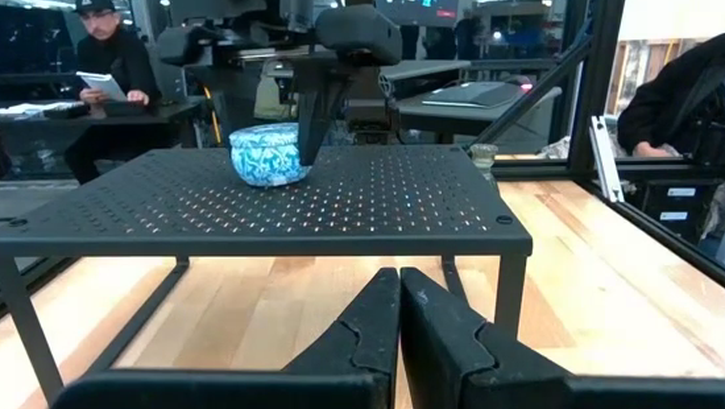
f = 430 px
Q: How far from the camera would you say the spot at pixel column 243, row 71 is?
A: 33.5 cm.
Q: How far is the spot at pixel column 100, row 326 from where the picture was taken?
A: 39.4 cm.
Q: Does the spot at pixel column 295, row 137 sit beyond the 40 cm mark from the camera? Answer yes or no.
A: No.
Q: Which sits closer to the camera, the spot at pixel column 34, row 149 or the spot at pixel column 87, row 211, in this frame?
A: The spot at pixel column 87, row 211.
Q: Tell which is farther away: the spot at pixel column 135, row 194 or the spot at pixel column 28, row 230.
A: The spot at pixel column 135, row 194.
Q: I'd like to know the distance between the spot at pixel column 100, row 326 and the spot at pixel column 34, row 149.
A: 388.9 cm.
